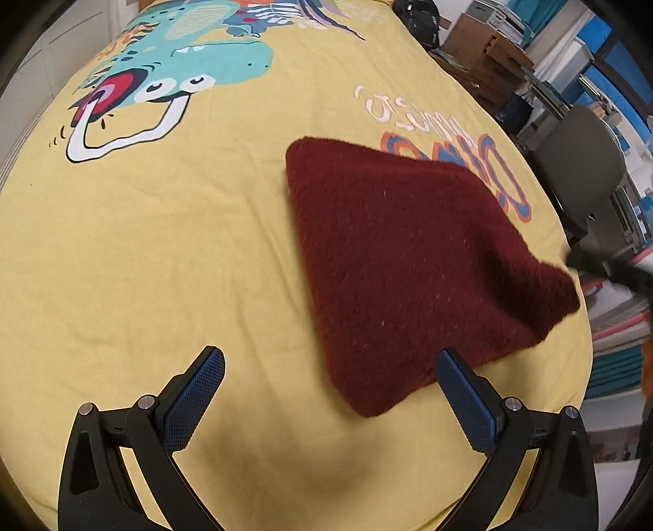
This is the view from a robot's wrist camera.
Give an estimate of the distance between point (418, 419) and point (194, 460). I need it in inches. 8.3 inches.
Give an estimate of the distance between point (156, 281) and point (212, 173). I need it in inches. 5.0 inches.
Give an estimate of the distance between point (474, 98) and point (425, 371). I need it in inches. 76.6 inches.
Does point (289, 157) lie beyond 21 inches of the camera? Nope.
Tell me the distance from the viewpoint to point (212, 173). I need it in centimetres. 23.5 centimetres.
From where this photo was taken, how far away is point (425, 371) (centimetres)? 15.8 centimetres.
